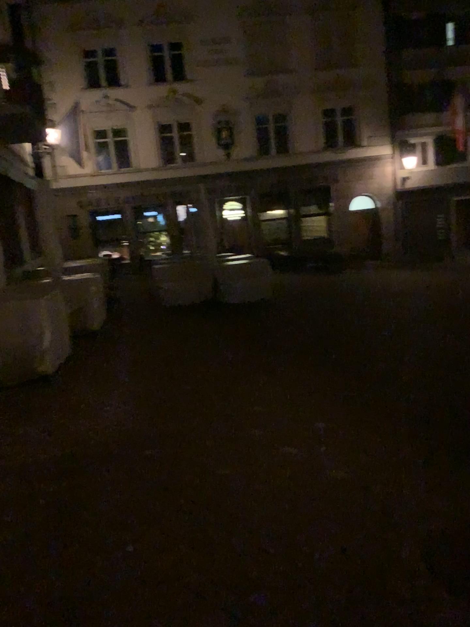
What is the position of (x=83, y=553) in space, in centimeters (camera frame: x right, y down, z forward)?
(-74, 122, 257)

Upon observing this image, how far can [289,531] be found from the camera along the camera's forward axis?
8.90 ft

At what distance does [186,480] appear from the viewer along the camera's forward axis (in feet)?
10.8

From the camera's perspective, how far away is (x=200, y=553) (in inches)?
100

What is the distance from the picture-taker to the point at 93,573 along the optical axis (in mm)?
2424

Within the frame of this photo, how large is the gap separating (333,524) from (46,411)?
2.80 metres

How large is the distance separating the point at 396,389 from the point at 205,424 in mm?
1865

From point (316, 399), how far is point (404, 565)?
2356mm

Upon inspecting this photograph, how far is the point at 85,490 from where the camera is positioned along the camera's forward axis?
3.19 m

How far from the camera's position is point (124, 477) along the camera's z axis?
3.33 metres

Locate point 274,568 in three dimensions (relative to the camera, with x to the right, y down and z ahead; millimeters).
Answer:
(188, 1219, 2426)

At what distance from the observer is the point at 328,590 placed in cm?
227

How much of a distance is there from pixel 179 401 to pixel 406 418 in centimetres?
198

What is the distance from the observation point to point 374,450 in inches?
144

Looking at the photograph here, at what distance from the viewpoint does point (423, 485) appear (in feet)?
10.4

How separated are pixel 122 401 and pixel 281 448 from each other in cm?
172

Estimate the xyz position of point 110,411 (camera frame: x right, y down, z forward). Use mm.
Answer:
(-1077, 912, 4531)
